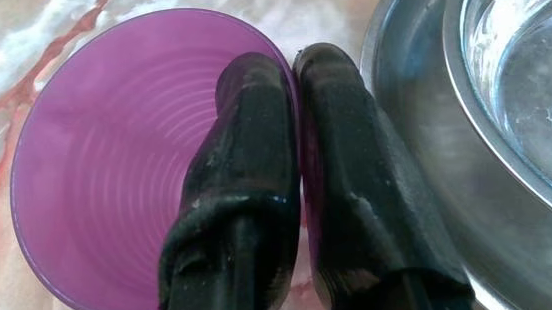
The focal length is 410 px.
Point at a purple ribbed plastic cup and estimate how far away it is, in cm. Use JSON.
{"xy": [115, 158], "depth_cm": 12.6}
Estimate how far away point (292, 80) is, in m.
0.091
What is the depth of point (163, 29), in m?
0.117
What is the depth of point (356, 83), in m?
0.078
